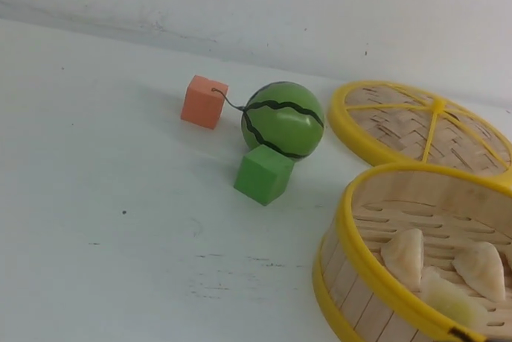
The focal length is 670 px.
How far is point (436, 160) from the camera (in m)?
0.678
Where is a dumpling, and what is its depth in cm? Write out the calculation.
Position in the image: (477, 264)
Edges: (466, 249), (505, 292)
Apparent span = √((505 - 466)² + (292 - 249)²) = 58 px
Actual span ≈ 4.3 cm
Distance = focal length × actual span / apparent span = 670 × 4.3 / 58 = 49.7 cm
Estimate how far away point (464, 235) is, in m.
0.570
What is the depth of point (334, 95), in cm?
77.1
